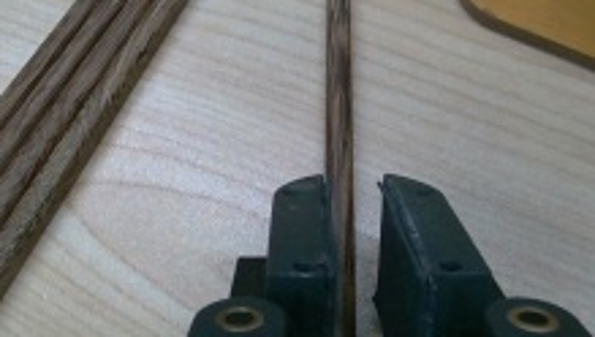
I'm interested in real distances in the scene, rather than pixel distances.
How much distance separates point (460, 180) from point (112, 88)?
8.0cm

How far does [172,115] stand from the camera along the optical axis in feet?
0.447

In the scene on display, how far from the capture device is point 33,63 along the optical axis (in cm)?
14.0

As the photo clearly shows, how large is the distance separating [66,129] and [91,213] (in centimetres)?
2.0

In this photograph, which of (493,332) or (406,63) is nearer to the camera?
(493,332)

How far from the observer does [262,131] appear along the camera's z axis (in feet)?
0.437

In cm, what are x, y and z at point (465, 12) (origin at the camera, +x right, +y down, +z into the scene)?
(4.1, -3.7, 14.2)

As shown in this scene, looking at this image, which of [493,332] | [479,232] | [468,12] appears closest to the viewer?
[493,332]

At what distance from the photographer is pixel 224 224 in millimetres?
125

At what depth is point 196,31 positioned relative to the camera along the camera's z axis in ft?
0.475

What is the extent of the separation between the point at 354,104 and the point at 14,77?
0.262ft

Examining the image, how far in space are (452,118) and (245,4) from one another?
2.27 inches

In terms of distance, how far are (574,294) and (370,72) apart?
0.212ft

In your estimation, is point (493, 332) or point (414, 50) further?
point (414, 50)

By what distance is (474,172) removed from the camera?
0.415 ft

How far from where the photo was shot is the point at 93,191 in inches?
5.11

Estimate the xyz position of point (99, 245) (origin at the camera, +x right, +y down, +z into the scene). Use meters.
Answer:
(-0.042, 0.017, 0.125)

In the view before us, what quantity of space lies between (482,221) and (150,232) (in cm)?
7.0

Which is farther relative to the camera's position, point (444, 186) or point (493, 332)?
point (444, 186)

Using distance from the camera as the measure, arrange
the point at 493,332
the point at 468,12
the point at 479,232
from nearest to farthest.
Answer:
the point at 493,332
the point at 479,232
the point at 468,12

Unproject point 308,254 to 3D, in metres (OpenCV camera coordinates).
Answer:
(0.001, 0.011, 0.078)

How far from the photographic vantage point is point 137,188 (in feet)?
0.425

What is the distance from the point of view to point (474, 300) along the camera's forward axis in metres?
0.072
